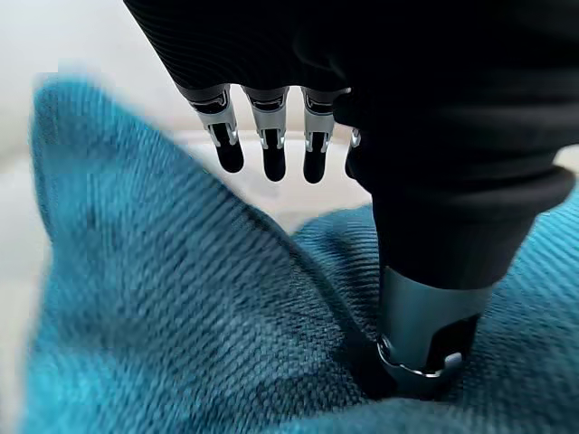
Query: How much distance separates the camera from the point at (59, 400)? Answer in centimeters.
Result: About 9.1 cm.
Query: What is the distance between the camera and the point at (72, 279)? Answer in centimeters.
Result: About 11.0 cm.
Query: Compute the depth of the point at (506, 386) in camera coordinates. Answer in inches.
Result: About 2.9 in.
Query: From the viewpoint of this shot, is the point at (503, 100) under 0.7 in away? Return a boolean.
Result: False
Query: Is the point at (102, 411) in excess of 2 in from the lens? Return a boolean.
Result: True
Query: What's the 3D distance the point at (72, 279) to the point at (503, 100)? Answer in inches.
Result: About 5.6 in.
